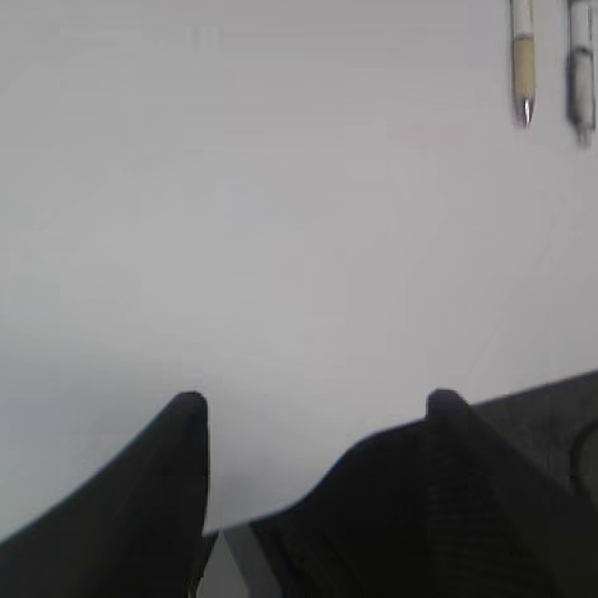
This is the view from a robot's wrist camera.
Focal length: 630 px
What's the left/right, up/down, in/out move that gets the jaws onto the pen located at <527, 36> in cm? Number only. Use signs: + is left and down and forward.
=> [-12.6, -6.8, +29.7]
